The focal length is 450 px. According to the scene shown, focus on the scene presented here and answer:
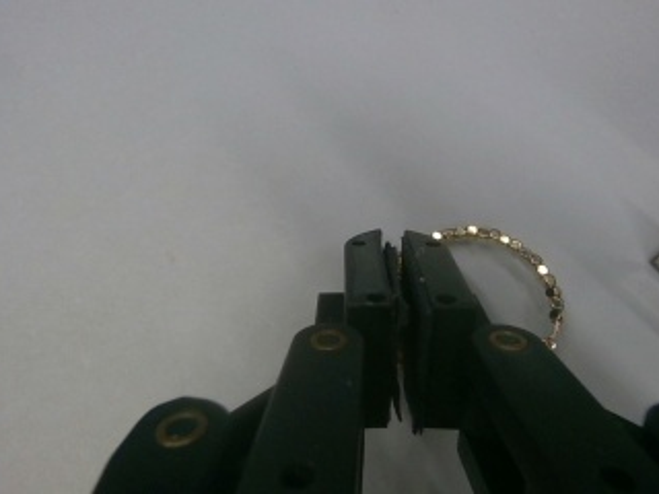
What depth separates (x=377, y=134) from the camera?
0.133 meters

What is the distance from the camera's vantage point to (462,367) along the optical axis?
74 mm

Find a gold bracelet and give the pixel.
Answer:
[519,270]

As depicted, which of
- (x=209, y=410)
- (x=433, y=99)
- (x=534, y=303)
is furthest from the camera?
(x=433, y=99)

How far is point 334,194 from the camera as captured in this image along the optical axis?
125mm

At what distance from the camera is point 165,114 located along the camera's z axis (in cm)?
14.0

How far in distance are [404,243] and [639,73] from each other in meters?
0.107

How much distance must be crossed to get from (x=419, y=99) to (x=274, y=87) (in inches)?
1.79

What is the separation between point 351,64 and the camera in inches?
5.69

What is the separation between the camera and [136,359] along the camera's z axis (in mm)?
110

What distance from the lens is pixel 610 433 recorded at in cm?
5.1

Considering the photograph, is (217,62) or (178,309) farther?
(217,62)

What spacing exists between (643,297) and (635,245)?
14 millimetres

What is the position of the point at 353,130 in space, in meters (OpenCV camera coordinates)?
(0.007, -0.035, 0.134)

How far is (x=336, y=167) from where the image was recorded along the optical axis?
129 millimetres

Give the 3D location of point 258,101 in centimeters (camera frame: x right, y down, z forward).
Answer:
(-2.2, -4.5, 14.0)

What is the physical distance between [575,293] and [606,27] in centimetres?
9.7

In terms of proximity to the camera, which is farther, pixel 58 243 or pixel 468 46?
pixel 468 46
